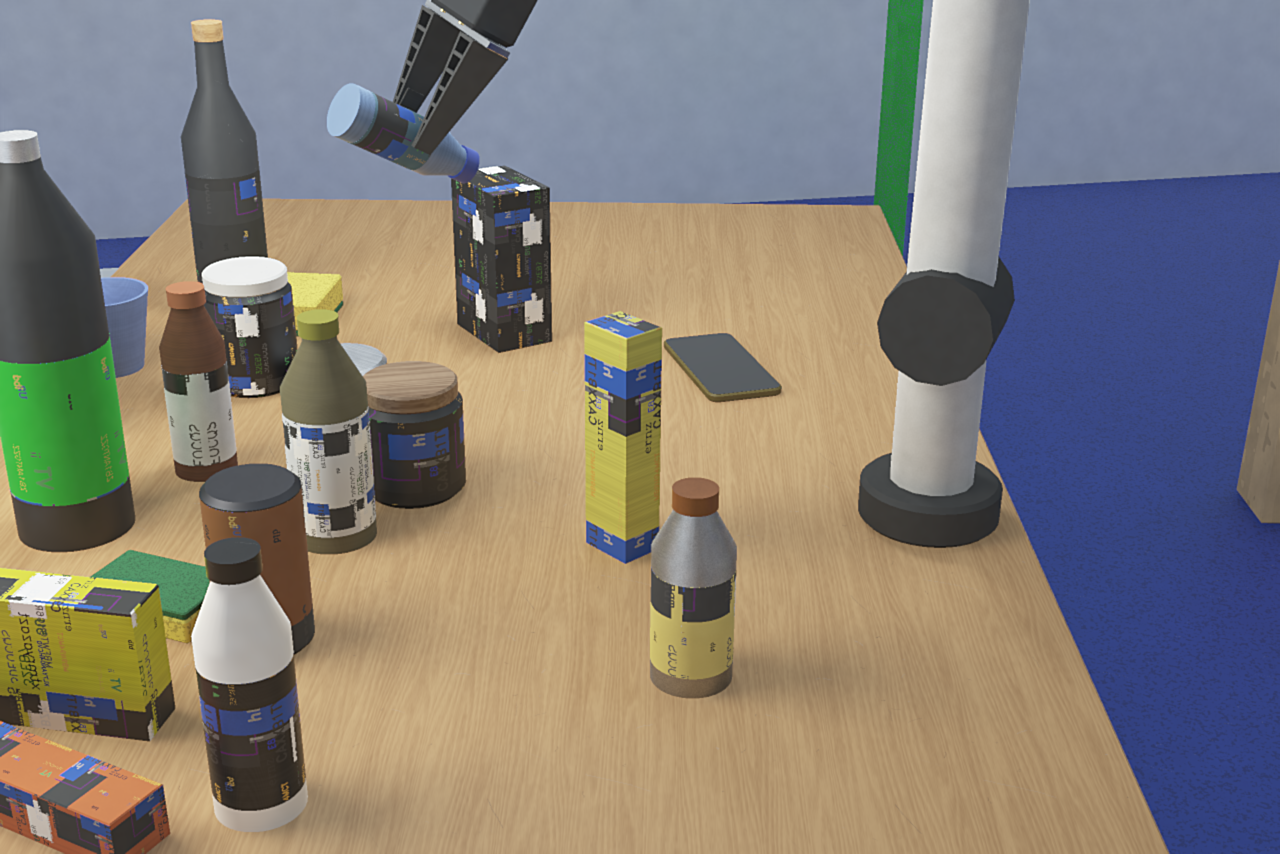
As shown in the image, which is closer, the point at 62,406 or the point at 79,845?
the point at 79,845

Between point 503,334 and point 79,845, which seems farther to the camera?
point 503,334

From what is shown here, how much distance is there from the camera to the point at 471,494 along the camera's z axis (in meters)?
1.276

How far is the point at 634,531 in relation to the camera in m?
1.167

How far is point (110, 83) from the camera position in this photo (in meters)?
4.484

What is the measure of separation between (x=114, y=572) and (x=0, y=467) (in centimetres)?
27.7

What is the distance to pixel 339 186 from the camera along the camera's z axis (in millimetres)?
4752

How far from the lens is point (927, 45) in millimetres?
4984

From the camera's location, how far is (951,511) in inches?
46.62

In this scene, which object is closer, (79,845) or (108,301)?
(79,845)

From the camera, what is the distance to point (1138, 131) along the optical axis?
5276mm

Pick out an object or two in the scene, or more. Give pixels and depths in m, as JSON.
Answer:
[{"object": "bottle", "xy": [329, 438], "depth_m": 1.142}]

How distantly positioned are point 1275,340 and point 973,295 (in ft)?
6.980

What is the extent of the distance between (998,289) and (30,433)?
2.374ft

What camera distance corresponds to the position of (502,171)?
1.571 metres

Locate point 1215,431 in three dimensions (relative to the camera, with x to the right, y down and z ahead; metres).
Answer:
(1.283, 0.010, 3.455)

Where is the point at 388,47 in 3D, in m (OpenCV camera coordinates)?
(-0.749, -1.130, 4.615)

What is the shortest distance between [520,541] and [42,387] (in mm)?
369
